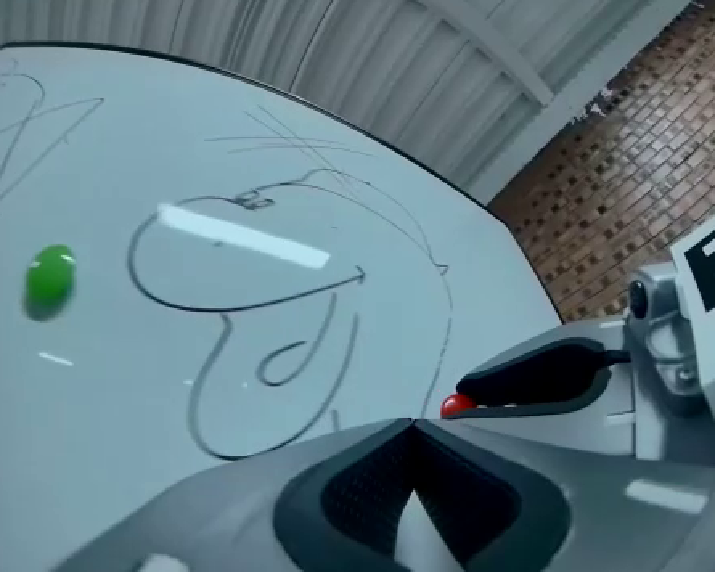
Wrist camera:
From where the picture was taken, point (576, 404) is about 7 centimeters away.
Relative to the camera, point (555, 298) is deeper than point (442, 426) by 86 centimeters.
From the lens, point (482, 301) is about 27 centimeters away.
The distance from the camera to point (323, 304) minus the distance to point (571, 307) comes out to -71 centimeters.
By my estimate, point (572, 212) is 89 centimeters from the camera.
